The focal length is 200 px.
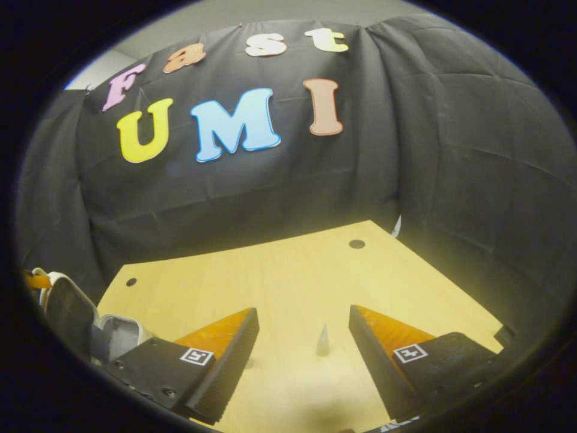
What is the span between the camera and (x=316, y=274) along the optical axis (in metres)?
0.507

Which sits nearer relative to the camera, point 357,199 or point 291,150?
point 291,150

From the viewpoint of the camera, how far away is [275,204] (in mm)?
795

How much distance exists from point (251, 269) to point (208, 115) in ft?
2.313

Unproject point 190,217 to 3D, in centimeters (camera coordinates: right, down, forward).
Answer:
(-43.7, 0.2, 77.9)

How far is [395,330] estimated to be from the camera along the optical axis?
0.088 metres

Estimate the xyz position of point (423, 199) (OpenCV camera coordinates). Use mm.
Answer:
(608, -94, 717)

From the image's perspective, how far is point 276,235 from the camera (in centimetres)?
83.8

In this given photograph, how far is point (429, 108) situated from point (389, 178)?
0.447m

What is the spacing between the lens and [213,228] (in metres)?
0.802

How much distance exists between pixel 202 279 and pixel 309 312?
13.64 inches

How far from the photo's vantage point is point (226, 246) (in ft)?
2.724

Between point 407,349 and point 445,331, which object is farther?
point 445,331

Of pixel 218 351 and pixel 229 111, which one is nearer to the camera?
pixel 218 351

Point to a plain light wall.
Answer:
(278, 15)

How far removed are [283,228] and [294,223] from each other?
0.172 ft

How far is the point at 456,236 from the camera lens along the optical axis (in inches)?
22.56

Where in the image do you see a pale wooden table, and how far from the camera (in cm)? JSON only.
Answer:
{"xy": [290, 282], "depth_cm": 48.9}

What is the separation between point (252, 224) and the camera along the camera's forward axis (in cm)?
81.2
